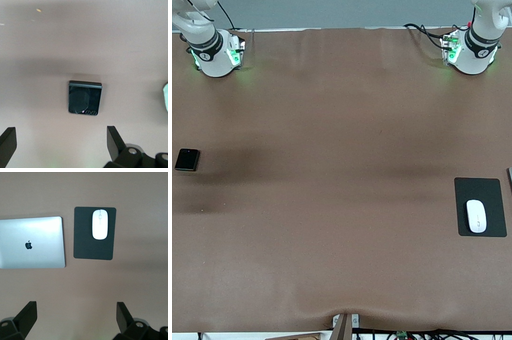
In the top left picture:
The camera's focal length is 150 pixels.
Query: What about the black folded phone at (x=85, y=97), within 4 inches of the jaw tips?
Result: No
